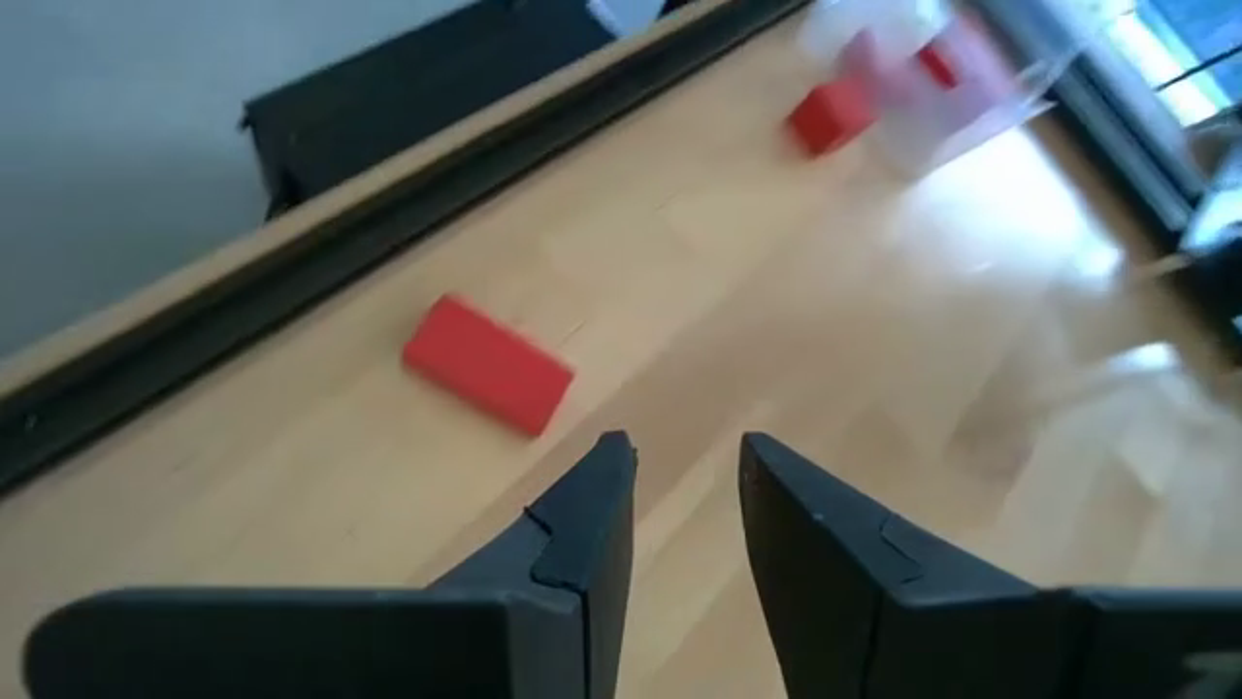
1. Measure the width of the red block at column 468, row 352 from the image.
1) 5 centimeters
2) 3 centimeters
2
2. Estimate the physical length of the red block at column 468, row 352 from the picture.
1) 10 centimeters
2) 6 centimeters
2
